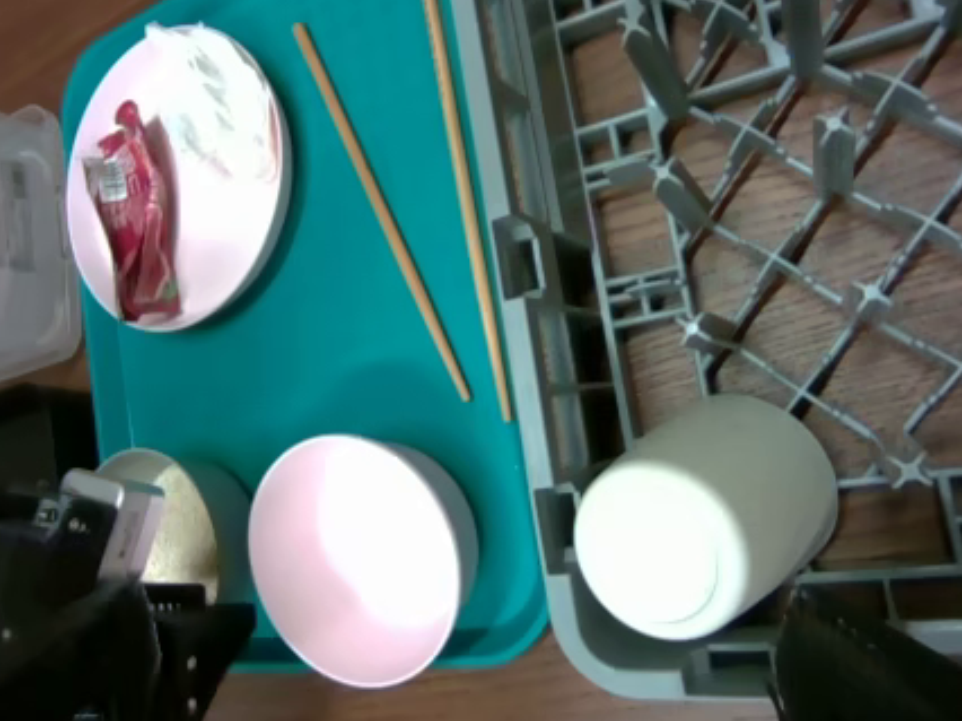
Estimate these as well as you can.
If a robot misplaced the chopstick at pixel (301, 30) onto the white cup at pixel (707, 511)'s location, which direction in the image fixes it, left or right? Left
To slide the chopstick at pixel (301, 30) away from the white cup at pixel (707, 511), which way do I push it, left or right, from the camera's view? Left
If the photo were flipped upside down, which of the white cup at pixel (707, 511) or the chopstick at pixel (301, 30) would end up nearer the bottom edge? The chopstick
Which side of centre, right or left, is the only one the part of the white plate at pixel (231, 209) is absent from? Right
To push the white plate at pixel (231, 209) off the nearer of the photo's left and right edges, which side of it do I poke, right or left? Right
